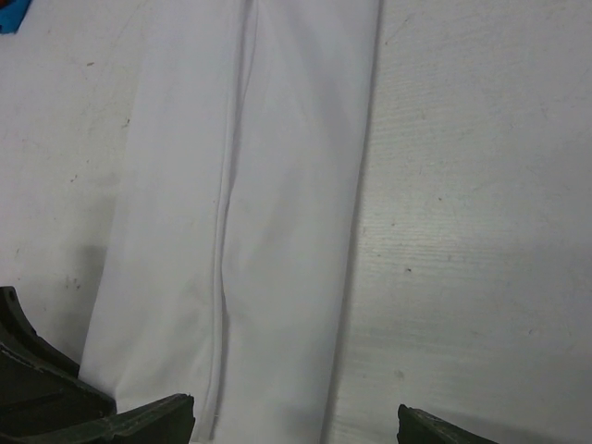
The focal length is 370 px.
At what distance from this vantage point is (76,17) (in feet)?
1.009

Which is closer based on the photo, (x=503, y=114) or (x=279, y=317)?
(x=503, y=114)

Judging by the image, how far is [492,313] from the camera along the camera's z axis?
15.9 cm

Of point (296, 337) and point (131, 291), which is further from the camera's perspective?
point (131, 291)

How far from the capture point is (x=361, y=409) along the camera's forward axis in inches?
7.10

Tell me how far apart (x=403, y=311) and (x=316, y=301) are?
1.77 inches

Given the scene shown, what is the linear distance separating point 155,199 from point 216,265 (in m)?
0.069

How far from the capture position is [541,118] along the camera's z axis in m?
0.156

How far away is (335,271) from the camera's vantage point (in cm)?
19.1

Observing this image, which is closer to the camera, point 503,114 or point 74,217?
point 503,114

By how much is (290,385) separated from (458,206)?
127 mm

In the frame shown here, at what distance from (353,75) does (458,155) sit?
0.230ft

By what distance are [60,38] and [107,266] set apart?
0.211 m

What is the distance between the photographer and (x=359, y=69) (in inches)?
7.62

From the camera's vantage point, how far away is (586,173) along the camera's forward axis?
14.8 centimetres

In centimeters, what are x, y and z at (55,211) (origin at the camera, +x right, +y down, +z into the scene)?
(-19.8, -0.8, 29.9)

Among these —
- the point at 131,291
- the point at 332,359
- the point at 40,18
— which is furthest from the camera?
the point at 40,18

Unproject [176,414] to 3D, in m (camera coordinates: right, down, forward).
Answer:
(-0.032, 0.052, 0.097)

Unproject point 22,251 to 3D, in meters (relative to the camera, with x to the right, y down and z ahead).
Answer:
(-0.238, 0.027, 0.315)

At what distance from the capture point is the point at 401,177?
18.0cm

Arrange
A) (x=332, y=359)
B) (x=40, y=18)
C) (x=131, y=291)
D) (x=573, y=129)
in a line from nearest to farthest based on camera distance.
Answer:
1. (x=573, y=129)
2. (x=332, y=359)
3. (x=131, y=291)
4. (x=40, y=18)

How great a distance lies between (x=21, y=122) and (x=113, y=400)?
26.2 cm

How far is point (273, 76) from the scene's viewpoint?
0.217 meters
